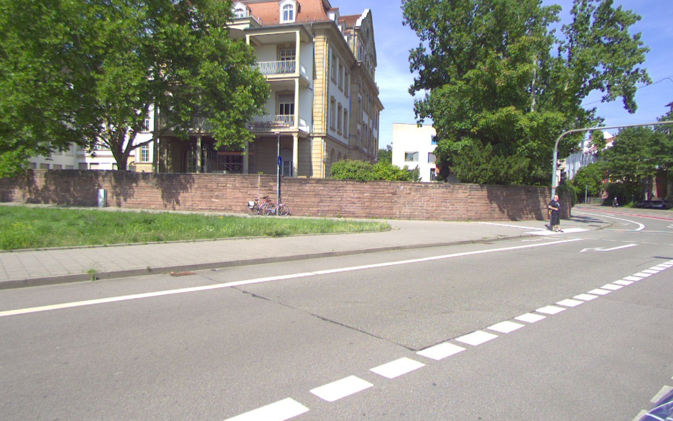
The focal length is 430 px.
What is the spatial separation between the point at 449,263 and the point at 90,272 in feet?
25.3

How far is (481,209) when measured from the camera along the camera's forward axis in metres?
27.9

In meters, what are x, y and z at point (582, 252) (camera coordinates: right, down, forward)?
(7.28, 1.20, 13.20)

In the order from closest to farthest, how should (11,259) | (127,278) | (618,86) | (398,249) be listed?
(127,278)
(11,259)
(398,249)
(618,86)

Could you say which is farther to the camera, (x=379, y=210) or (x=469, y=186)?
(x=469, y=186)

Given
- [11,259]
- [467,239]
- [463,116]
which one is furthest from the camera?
[463,116]

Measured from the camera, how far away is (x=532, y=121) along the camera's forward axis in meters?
25.8

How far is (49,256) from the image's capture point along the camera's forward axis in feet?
28.8

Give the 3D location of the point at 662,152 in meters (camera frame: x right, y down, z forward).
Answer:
(51.48, -8.75, 70.68)

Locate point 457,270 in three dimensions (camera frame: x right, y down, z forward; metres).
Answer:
(2.61, 1.25, 9.50)

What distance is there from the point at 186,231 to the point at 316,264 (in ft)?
17.8

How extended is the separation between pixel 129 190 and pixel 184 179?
4.08m

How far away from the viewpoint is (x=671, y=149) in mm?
70699

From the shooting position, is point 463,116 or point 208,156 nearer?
point 463,116

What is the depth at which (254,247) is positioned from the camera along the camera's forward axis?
1146 cm

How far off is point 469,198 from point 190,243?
2017 cm

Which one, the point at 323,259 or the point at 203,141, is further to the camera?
the point at 203,141

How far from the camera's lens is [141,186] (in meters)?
26.6

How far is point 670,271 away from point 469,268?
14.7 feet

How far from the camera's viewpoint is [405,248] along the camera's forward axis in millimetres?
13319

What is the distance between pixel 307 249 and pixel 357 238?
315 cm

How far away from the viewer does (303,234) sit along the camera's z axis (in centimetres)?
1457

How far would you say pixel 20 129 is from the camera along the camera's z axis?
27.9 meters
